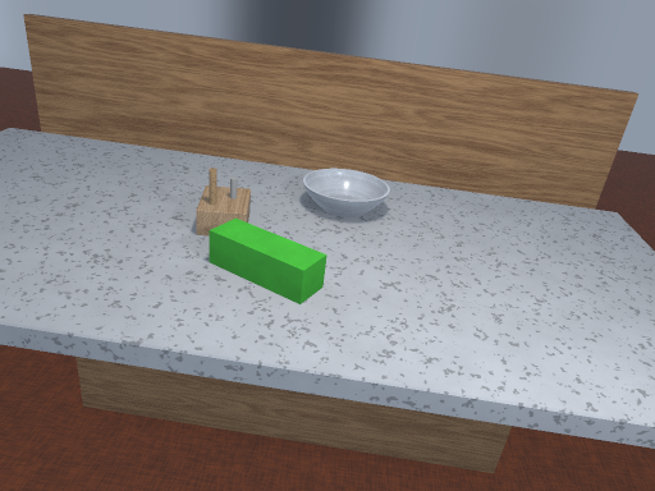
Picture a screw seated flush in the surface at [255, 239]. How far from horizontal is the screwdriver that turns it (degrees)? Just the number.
90
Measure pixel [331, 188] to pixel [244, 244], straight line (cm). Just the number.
30
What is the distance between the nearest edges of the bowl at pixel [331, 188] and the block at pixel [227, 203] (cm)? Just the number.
8
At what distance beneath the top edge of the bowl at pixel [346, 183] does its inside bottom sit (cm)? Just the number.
4
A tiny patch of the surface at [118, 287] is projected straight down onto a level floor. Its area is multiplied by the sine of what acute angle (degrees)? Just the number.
90
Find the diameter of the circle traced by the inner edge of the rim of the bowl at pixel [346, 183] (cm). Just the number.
13
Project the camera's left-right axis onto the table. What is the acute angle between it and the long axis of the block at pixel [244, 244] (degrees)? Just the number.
32
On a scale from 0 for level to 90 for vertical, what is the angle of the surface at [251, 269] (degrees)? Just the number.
90
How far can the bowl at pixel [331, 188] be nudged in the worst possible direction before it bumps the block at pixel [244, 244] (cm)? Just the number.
15
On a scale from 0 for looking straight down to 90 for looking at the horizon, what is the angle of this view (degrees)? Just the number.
62
